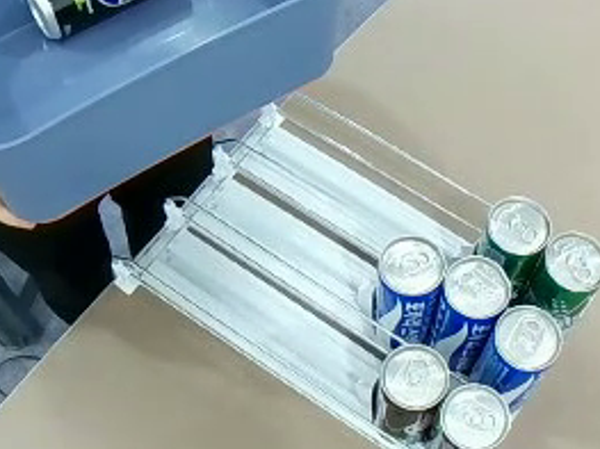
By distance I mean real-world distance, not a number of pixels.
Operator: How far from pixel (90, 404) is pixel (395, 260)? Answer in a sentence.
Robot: It comes to 313 mm.
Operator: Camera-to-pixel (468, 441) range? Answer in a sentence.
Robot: Pixel (468, 441) sits about 570 mm away.
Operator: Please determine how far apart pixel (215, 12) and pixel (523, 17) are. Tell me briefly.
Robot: Best guess: 440 mm.
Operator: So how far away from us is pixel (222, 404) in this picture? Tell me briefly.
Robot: About 715 mm from the camera.
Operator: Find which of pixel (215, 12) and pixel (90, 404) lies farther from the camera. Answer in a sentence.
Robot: That would be pixel (90, 404).
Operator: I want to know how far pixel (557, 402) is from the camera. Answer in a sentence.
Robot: It's 703 mm away.
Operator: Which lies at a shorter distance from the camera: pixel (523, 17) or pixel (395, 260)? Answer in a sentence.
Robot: That's pixel (395, 260).
